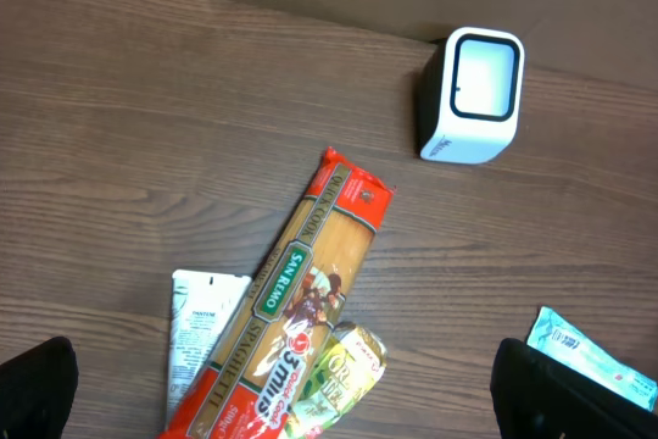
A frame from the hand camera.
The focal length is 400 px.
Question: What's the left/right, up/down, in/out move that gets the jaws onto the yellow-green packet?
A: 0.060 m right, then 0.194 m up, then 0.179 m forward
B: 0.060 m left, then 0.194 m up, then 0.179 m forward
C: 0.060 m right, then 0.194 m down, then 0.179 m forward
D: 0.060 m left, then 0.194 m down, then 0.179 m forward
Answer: C

